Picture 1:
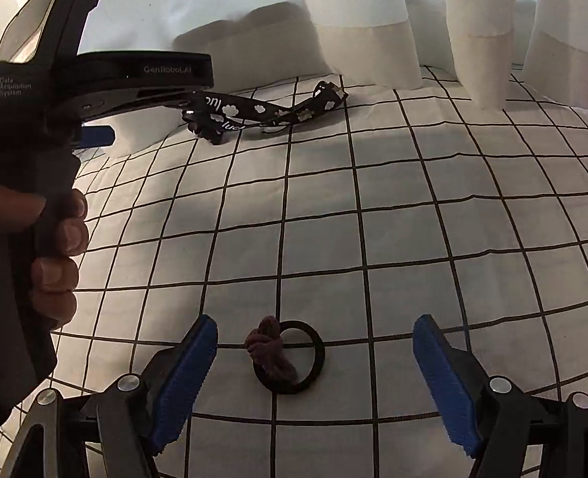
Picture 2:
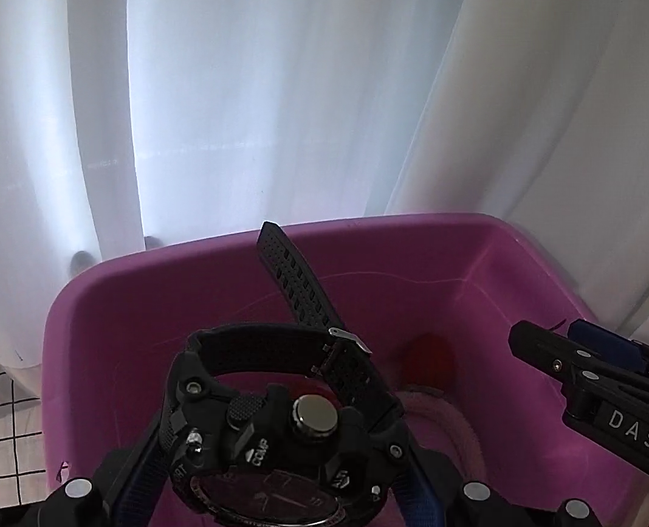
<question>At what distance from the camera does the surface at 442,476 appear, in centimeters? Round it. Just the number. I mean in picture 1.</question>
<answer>10</answer>
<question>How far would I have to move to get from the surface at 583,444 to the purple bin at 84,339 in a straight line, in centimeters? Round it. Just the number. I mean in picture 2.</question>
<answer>38</answer>
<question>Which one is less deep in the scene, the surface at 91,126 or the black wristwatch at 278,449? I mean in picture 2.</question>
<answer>black wristwatch at 278,449</answer>
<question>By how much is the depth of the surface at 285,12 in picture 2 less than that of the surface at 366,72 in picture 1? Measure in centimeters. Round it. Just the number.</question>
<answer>5</answer>
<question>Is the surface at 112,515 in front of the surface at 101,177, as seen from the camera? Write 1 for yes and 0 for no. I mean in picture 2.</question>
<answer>1</answer>
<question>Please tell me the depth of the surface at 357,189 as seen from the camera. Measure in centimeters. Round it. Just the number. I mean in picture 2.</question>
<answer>28</answer>
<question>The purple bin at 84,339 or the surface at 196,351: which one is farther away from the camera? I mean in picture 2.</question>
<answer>purple bin at 84,339</answer>
